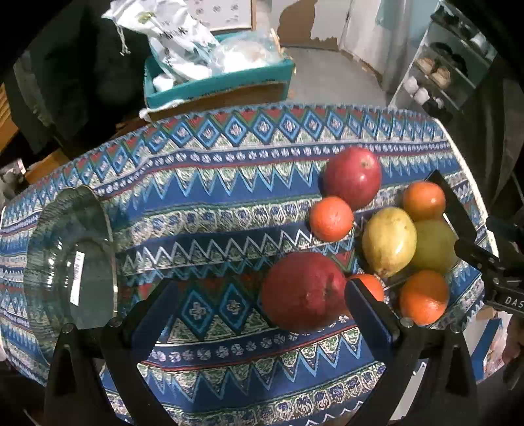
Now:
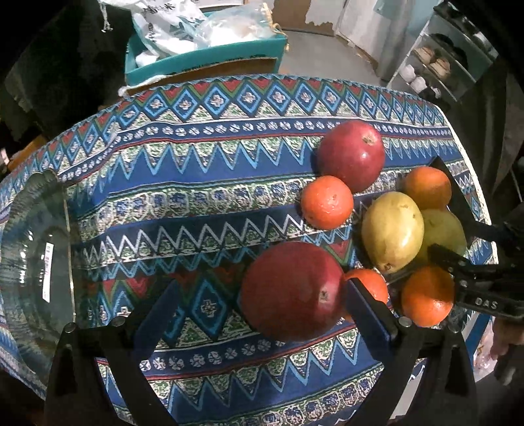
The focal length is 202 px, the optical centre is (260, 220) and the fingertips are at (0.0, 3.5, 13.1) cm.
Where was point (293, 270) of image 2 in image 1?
[302, 275]
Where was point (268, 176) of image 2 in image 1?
[282, 197]
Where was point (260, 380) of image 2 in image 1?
[275, 370]
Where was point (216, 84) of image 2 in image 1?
[234, 114]
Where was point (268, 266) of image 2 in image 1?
[281, 272]
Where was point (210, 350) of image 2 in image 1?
[233, 343]
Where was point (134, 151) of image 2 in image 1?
[166, 174]
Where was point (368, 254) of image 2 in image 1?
[368, 261]
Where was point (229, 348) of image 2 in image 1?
[249, 341]
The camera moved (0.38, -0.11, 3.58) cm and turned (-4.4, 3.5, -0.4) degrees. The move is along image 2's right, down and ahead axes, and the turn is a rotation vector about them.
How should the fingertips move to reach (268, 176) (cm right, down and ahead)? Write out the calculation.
Match in image 1: (282, 197)
Lens distortion: small
Without the rotation = (282, 197) rotated by (4.4, -3.5, 0.4) degrees = (270, 181)
Parallax in y = 181 − 176 = 5 px, too small to triangulate
Depth ≈ 18.9 cm
Right of the camera = (x − centre x) × depth ÷ focal length = (268 − 260) × 18.9 ÷ 202 = 0.7 cm
Down from the camera = (y − centre y) × depth ÷ focal length = (176 − 220) × 18.9 ÷ 202 = -4.1 cm
From the fingertips = (right, down, depth) − fingertips = (0.7, -4.1, 18.9) − (0.0, 3.5, 13.1) = (0.7, -7.6, 5.8) cm
Between the fingers? no
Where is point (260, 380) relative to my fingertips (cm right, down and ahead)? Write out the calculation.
Match in image 1: (275, 370)
Lens distortion: too large to triangulate
Depth ≈ 12.8 cm
Right of the camera ≈ 0.0 cm
Down from the camera ≈ 13.2 cm
From the fingertips = (right, down, depth) − fingertips = (0.0, 13.2, 12.8) − (0.0, 3.5, 13.1) = (0.0, 9.7, -0.3) cm
Between the fingers? no
